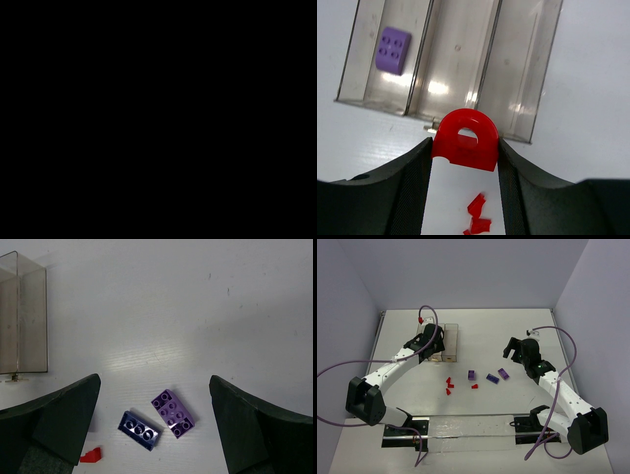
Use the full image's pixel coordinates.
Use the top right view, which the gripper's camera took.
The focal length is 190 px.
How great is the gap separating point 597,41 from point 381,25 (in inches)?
13.15

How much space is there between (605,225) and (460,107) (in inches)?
10.30

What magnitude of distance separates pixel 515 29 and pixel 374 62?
0.214 meters

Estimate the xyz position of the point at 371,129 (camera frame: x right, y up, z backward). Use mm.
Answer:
(-147, -15, -278)

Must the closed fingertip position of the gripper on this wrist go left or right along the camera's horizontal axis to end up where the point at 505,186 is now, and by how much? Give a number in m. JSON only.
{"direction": "right", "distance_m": 0.025}

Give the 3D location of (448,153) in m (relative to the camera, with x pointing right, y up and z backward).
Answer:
(-0.018, -0.026, -0.143)

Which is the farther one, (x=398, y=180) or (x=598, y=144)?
(x=598, y=144)

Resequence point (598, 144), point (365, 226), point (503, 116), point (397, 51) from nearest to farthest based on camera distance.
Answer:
1. point (365, 226)
2. point (397, 51)
3. point (503, 116)
4. point (598, 144)

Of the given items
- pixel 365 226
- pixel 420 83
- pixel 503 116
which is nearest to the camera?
pixel 365 226

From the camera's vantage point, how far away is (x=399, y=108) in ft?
0.917

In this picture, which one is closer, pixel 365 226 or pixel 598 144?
pixel 365 226

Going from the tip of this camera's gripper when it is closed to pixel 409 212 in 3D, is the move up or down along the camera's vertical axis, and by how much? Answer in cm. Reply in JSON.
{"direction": "down", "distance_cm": 2.8}

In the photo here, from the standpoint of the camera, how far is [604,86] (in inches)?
12.38

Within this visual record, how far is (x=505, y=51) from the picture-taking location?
29.1cm

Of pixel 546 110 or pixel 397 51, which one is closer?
pixel 397 51

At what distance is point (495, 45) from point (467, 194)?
0.233 meters

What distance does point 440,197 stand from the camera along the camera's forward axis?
29.4 centimetres

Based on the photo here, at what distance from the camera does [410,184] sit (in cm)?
9.5

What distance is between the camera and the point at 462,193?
298mm

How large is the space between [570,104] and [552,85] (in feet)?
0.142

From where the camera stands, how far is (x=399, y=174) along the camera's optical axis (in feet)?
0.265

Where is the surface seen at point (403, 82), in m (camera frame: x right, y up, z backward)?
(-0.100, 0.053, -0.277)

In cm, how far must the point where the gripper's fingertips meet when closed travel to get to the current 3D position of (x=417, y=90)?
15.4

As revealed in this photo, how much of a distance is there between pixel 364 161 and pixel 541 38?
32.7cm

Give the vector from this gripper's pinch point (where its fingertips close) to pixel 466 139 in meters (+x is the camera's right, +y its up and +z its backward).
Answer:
(0.001, 0.002, -0.001)

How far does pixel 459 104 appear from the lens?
288mm

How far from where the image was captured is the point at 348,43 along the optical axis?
0.875 ft
